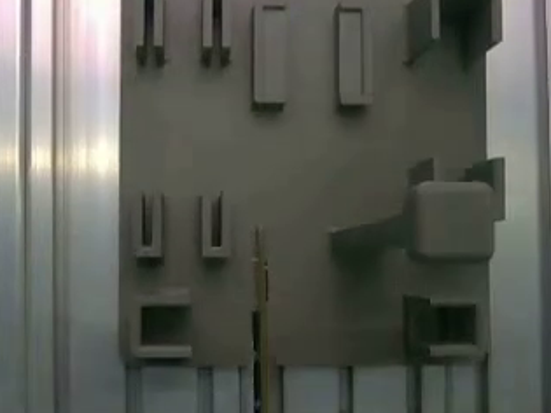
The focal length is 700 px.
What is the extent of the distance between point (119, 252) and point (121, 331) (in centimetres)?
4.3

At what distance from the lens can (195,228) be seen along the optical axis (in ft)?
1.24

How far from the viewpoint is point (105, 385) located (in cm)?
37.0

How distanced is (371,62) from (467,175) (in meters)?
0.08

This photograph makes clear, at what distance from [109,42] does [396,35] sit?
0.16 m

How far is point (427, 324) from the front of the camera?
37.7 centimetres

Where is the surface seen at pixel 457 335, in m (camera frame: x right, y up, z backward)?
(0.095, -0.068, -0.369)

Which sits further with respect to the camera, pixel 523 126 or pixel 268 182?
pixel 523 126

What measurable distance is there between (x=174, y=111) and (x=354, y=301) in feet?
0.48

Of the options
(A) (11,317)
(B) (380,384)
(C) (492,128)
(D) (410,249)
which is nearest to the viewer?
(D) (410,249)

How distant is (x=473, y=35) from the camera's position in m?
0.40

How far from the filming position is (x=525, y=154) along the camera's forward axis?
41.8 centimetres

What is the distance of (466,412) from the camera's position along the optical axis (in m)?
0.40

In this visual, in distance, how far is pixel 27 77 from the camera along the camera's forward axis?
0.38m

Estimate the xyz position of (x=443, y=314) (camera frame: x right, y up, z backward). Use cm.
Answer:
(8.9, -5.8, -37.5)

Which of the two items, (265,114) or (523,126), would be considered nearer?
(265,114)

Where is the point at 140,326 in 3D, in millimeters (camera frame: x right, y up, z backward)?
(-67, -59, -337)

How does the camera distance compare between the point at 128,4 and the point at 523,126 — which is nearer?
the point at 128,4

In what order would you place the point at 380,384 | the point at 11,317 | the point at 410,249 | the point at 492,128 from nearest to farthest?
the point at 410,249 < the point at 11,317 < the point at 380,384 < the point at 492,128

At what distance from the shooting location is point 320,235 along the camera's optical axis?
0.39 metres

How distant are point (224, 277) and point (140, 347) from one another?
2.57 inches

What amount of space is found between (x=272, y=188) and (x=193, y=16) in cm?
10.5

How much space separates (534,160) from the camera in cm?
41.9
